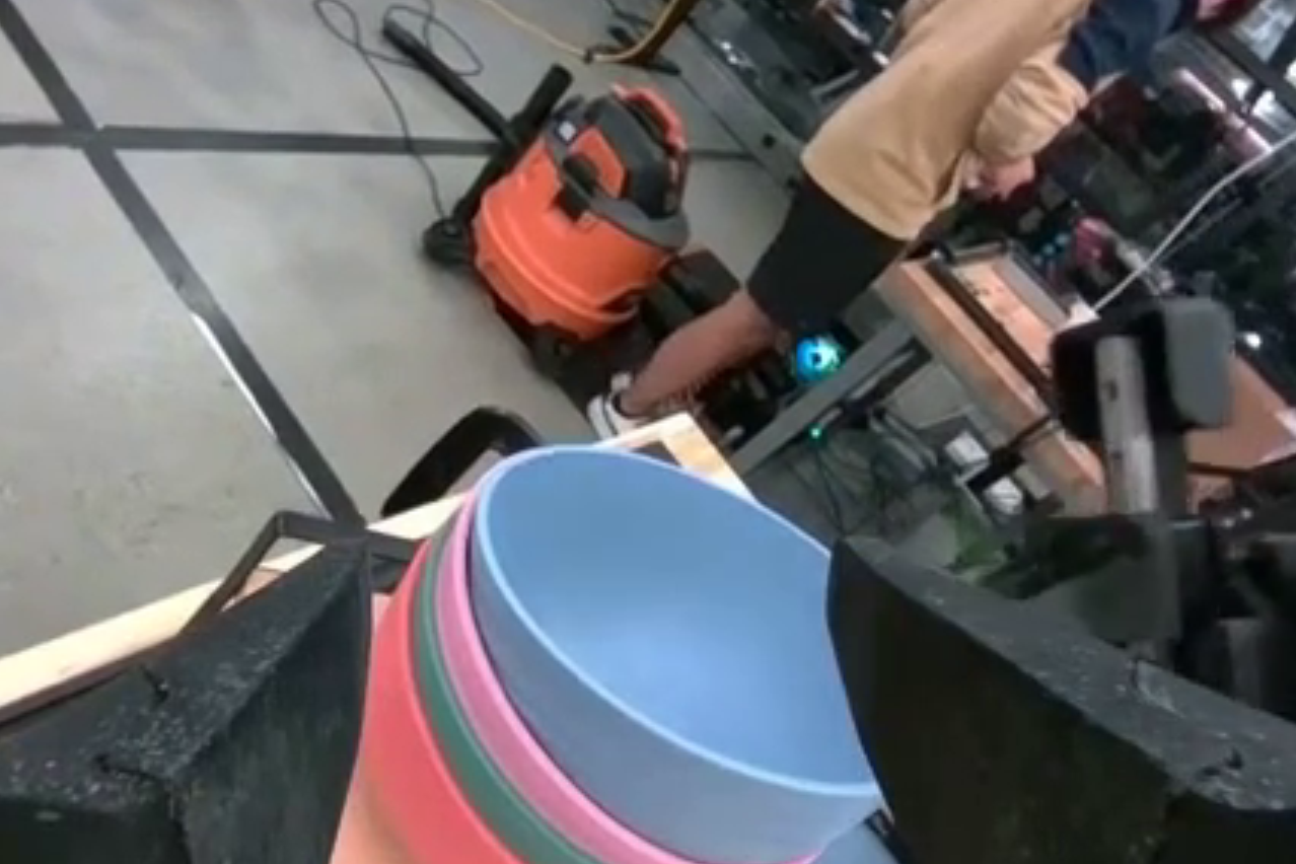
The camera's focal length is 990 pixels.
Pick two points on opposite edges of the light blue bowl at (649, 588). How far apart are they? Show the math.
Actual span ≈ 12.5 cm
Edges: (625, 454), (711, 862)
Span in pixels = √((711 - 625)² + (862 - 454)²) = 417 px
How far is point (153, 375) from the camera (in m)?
1.617
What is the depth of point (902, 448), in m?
2.768
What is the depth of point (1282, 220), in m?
3.157
